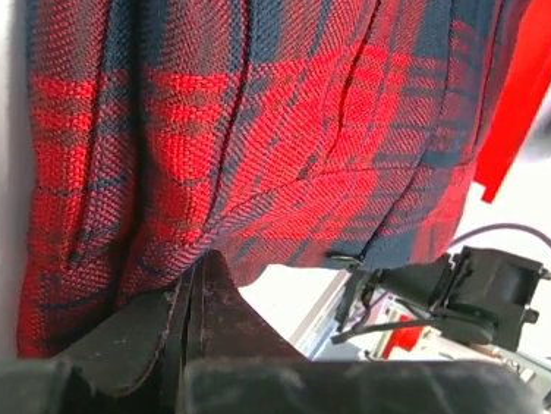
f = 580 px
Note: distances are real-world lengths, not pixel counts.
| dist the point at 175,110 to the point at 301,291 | 25.9 cm |
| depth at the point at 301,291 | 34.0 cm |
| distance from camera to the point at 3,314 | 9.9 cm |
